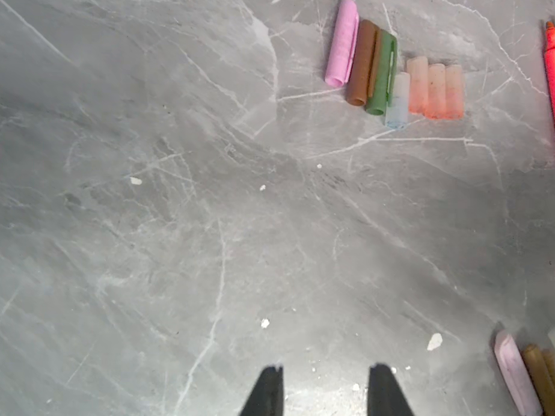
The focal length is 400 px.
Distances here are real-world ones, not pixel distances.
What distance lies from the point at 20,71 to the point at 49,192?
61mm

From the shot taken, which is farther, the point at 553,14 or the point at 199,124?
the point at 553,14

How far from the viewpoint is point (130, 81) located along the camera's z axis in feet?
0.768

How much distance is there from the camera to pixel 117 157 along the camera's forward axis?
23.1 centimetres

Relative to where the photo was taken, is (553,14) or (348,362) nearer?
(348,362)

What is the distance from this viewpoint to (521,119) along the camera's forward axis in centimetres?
31.1

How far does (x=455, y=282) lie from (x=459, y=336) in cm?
3.4

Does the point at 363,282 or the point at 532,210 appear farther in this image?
the point at 532,210

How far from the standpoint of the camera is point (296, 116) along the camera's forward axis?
259mm

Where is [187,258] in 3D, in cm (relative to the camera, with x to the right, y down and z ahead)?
(-4.8, 2.4, 23.8)

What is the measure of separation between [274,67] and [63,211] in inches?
5.53

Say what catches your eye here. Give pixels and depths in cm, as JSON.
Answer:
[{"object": "table", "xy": [24, 108], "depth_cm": 22.1}]

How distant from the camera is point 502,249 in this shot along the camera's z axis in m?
0.297

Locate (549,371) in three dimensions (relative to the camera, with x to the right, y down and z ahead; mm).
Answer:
(202, 113, 289)

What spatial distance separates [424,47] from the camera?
28.9 centimetres

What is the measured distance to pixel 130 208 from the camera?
23.2 centimetres

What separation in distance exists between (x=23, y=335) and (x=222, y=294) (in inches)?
3.68

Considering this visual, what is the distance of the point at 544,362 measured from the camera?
290 mm
